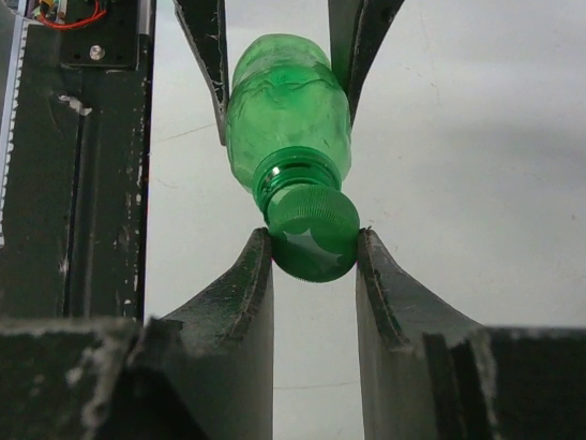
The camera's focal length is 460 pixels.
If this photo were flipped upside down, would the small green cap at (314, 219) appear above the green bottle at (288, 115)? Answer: yes
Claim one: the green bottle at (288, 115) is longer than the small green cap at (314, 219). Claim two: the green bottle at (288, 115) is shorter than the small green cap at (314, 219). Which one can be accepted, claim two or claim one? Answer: claim one
